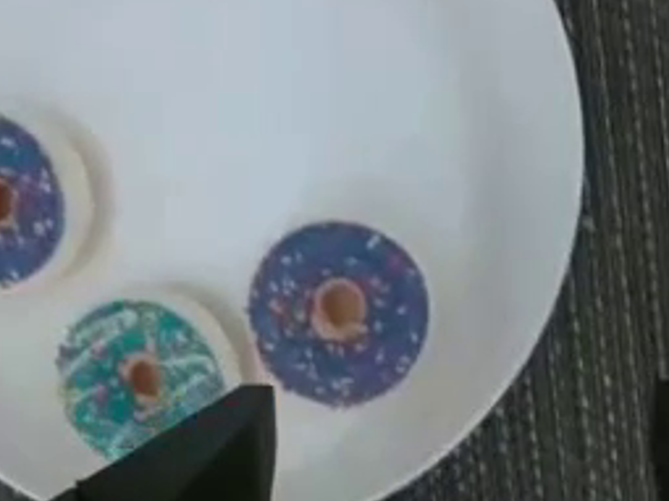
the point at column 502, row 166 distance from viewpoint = 22 cm.
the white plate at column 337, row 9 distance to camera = 23 cm.
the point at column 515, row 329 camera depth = 21 cm.
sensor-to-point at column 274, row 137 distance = 23 cm.
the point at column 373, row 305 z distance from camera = 21 cm.
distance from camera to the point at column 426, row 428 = 21 cm.
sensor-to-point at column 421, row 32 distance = 22 cm.
